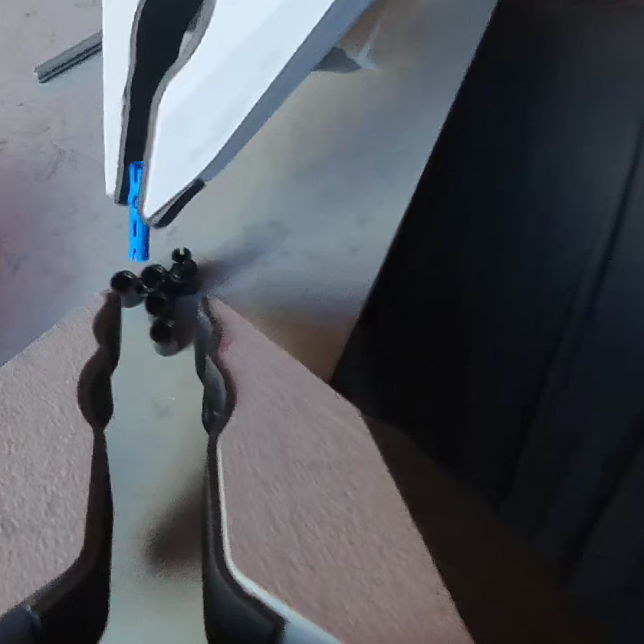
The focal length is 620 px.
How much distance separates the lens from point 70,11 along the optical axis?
20.1 cm

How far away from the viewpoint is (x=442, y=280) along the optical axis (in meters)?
0.270

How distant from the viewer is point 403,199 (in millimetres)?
184

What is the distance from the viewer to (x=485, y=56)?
268 mm

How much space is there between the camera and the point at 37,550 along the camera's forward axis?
66 millimetres
